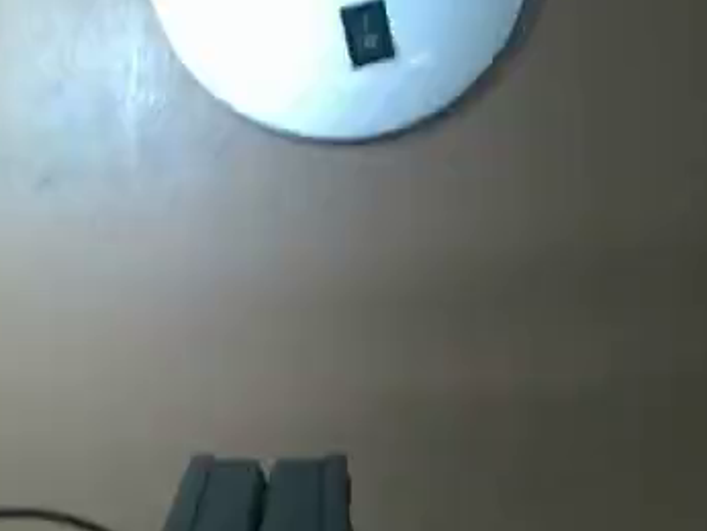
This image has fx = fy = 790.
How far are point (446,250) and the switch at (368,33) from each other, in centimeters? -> approximately 8.6 centimeters
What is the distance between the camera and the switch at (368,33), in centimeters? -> approximately 28.5 centimeters
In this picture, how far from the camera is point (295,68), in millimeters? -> approximately 287 millimeters
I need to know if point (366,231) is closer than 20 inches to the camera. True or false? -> true
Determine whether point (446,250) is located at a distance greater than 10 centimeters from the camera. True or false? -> true
